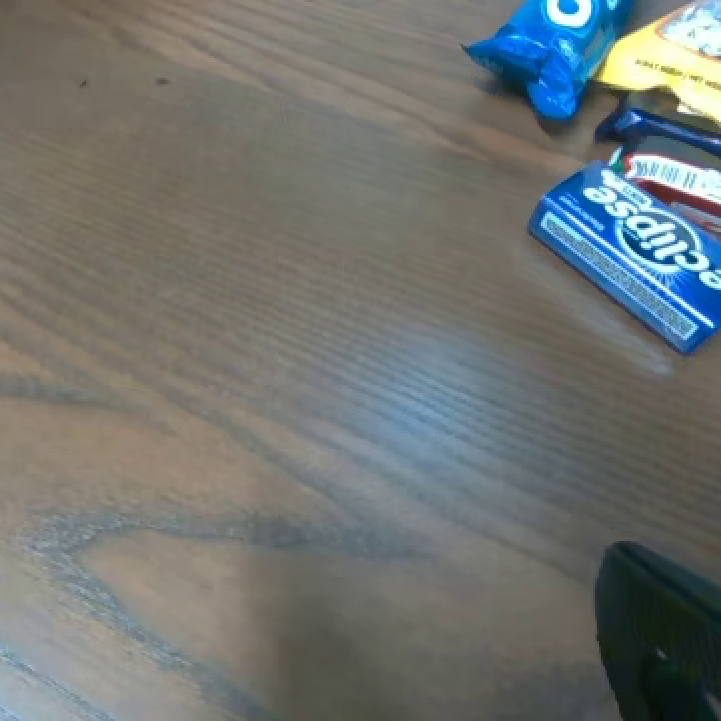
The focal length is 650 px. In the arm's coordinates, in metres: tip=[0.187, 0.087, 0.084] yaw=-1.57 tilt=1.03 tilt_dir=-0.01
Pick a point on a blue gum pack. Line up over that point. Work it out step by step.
Blue gum pack: pixel (667, 271)
Where the gripper would land: (269, 689)
Error right in the picture ≈ 0.140 m
Error up in the picture ≈ 0.130 m
Picture right, in the arm's axes = (cos(yaw), sin(yaw)) = (cos(-1.57), sin(-1.57)) = (0.001, -1.000)
Picture up, in the arm's axes = (-sin(yaw), cos(yaw)) = (1.000, 0.001)
Move = error right × picture right + error up × picture up = 0.140 × (0.001, -1.000) + 0.130 × (1.000, 0.001) = (0.130, -0.140) m
New position = tip + move = (0.187, 0.087) + (0.130, -0.140) = (0.317, -0.053) m
Length of the move = √(0.130² + (-0.140)²) = 0.191 m
Lined up before the move (within 0.02 m)? 0.191 ≥ 0.02, so no
